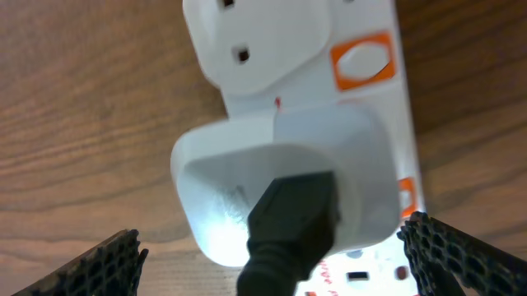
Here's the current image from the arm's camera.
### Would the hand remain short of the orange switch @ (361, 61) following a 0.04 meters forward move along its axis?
no

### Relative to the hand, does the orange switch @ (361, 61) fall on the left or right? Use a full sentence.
In the photo, the orange switch @ (361, 61) is found to the right of the gripper.

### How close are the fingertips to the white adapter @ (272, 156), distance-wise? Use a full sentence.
Distance from the claw tips to the white adapter @ (272, 156) is estimated at 0.04 meters.

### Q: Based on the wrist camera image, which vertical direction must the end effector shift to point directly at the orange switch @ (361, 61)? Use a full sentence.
To face the orange switch @ (361, 61) head-on, the arm should shift in its camera frame up.

